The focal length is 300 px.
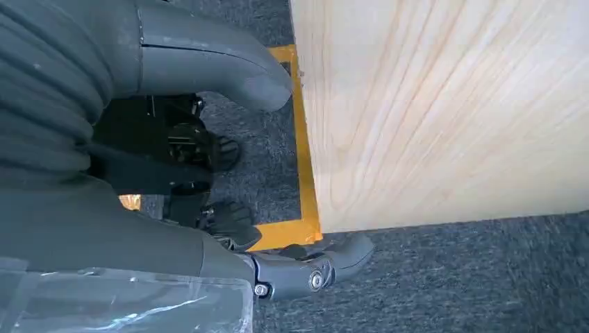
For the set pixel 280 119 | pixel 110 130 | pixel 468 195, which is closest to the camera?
pixel 110 130

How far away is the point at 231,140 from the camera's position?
2.887 ft

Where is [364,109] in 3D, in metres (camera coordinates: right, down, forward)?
(0.048, -0.041, 0.207)

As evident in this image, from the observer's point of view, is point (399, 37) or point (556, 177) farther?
point (556, 177)

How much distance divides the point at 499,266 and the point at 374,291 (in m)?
0.303

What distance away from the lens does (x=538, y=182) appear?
0.429m

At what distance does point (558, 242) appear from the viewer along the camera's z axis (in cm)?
71.6

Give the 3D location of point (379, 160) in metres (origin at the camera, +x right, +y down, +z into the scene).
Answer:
(0.085, -0.008, 0.303)

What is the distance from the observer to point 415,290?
0.711 meters

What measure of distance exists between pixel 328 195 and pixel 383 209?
6.63 inches

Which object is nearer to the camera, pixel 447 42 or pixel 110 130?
pixel 447 42

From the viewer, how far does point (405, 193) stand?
442 millimetres

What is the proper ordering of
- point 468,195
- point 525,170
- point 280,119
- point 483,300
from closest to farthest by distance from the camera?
point 525,170, point 468,195, point 483,300, point 280,119

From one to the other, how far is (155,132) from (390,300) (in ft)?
2.120

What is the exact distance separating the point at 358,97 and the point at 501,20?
0.265 feet

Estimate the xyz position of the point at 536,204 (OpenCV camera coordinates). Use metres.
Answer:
(0.493, 0.073, 0.607)

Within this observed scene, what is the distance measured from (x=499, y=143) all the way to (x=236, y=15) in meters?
1.029

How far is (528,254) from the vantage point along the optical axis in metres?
0.712

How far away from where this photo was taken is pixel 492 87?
190mm

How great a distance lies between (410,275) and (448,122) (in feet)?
1.947

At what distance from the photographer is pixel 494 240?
730 mm

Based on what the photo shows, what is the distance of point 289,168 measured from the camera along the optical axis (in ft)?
2.787

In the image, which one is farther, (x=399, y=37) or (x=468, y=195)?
(x=468, y=195)
